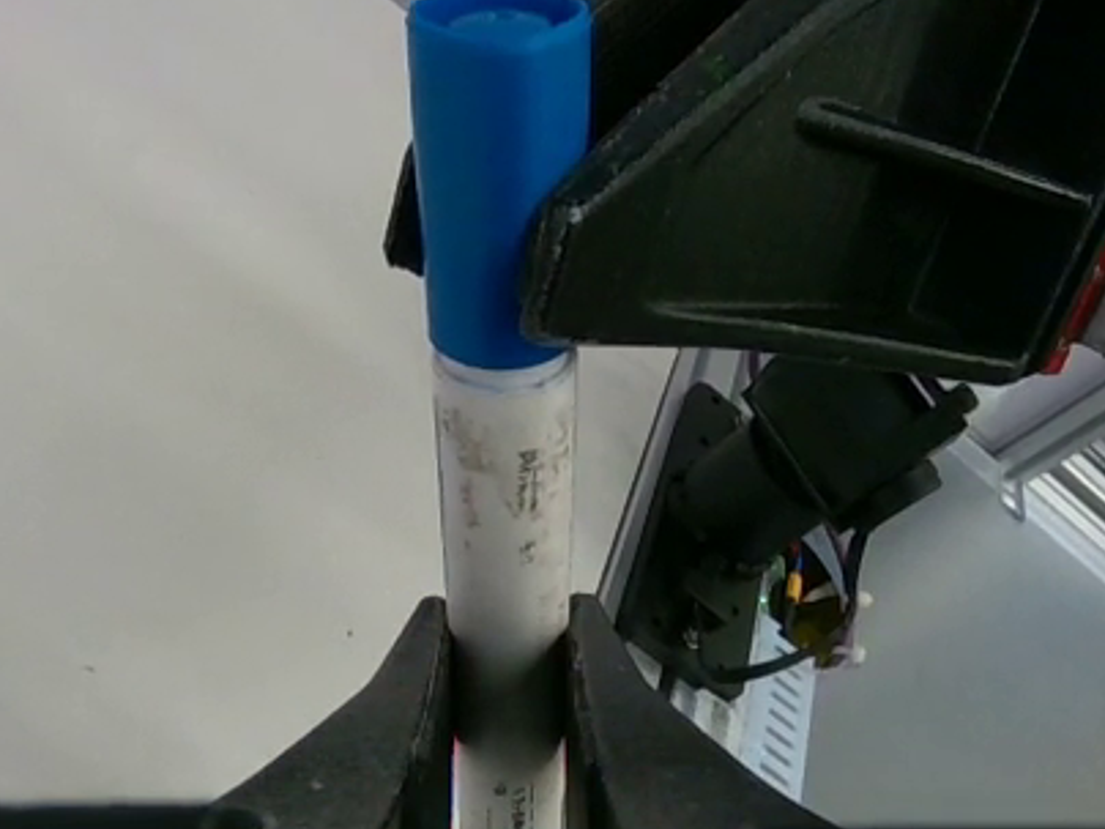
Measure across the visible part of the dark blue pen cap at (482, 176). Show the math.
Physical size: about 1.2 cm
Endpoints: (417, 176), (562, 176)
Size in the image = 562 - 417 = 145 px
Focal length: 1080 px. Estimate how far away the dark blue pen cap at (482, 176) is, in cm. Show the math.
Depth = focal length * physical size / size in the image = 1080 * 1.2 / 145 = 8.9 cm
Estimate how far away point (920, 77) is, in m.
0.12
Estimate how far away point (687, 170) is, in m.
0.10
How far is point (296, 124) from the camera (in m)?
0.56
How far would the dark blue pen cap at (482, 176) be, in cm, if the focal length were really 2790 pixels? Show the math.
Depth = focal length * physical size / size in the image = 2790 * 1.2 / 145 = 23.1 cm
